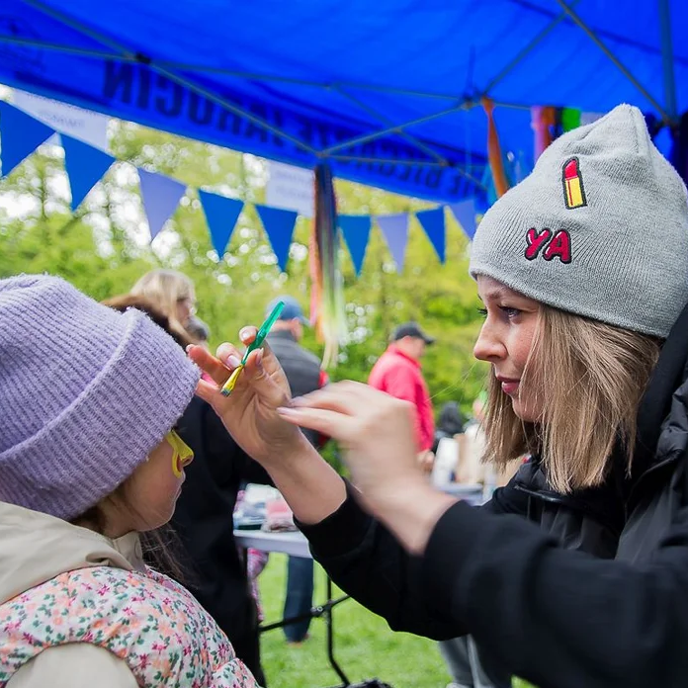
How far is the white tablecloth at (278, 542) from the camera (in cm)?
292.2
